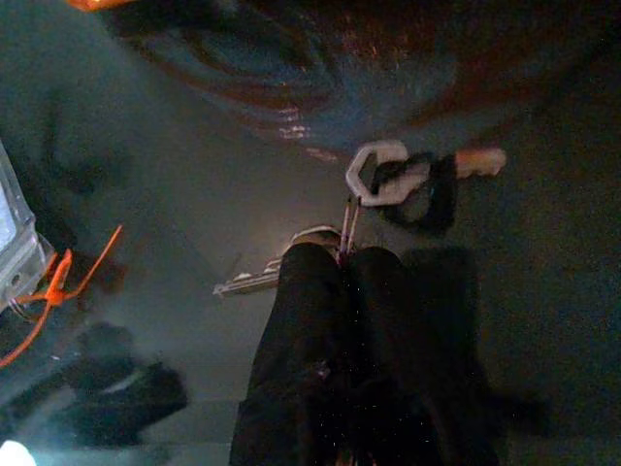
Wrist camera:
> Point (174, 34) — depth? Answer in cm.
The camera is 14.4 centimetres from point (174, 34).
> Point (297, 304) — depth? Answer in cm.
The camera is 6.9 centimetres from point (297, 304).
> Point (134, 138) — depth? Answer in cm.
The camera is 14.4 centimetres from point (134, 138).
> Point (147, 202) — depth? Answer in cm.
The camera is 13.9 centimetres from point (147, 202).
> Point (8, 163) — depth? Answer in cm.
The camera is 15.7 centimetres from point (8, 163).
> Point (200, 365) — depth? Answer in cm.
The camera is 12.7 centimetres from point (200, 365).
